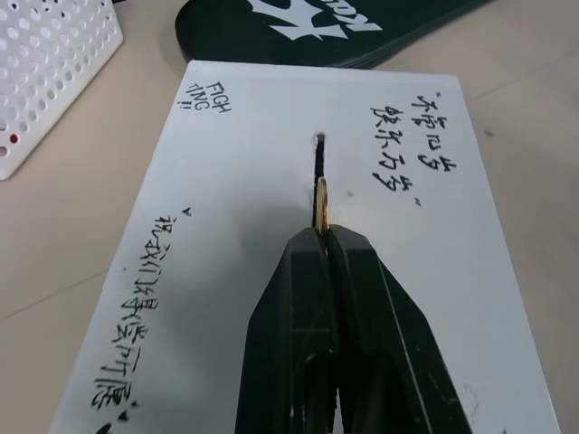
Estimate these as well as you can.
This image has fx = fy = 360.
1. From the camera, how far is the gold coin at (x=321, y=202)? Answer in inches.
4.5 in
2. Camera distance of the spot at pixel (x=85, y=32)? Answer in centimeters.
31.4 cm
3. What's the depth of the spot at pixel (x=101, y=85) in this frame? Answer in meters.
0.354 m
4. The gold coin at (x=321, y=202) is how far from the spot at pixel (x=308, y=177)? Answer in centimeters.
1.5 cm
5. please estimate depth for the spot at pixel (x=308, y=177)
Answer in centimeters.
12.5 cm
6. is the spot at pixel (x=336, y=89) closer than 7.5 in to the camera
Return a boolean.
true
